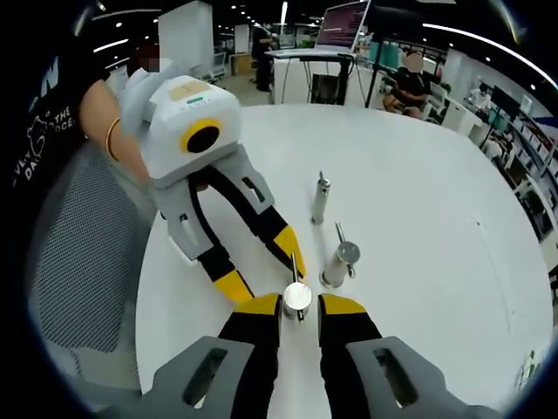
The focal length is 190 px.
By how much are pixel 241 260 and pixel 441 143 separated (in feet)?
2.176

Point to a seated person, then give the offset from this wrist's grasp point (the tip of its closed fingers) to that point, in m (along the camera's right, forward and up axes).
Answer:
(410,87), offset (1.346, 1.266, 1.480)

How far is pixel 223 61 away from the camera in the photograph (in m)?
2.602

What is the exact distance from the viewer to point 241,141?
0.346 metres

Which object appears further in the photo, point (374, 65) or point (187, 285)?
point (374, 65)

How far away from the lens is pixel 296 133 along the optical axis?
370mm

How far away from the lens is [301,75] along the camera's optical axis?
5.024ft

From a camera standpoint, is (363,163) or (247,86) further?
(247,86)

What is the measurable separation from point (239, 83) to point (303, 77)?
101.07 inches

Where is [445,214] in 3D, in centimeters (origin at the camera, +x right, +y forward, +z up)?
(27.3, 24.3, -0.1)

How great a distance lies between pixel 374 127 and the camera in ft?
1.362

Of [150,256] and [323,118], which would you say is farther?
[323,118]

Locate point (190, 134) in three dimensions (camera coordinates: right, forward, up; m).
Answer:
(-0.055, 0.085, 0.043)

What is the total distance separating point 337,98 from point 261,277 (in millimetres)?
815

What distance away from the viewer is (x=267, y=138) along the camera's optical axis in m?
0.354

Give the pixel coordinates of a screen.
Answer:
(346,22)

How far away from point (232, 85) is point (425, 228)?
424.2 centimetres

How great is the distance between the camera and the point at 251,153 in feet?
1.050

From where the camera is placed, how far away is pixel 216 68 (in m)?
2.616
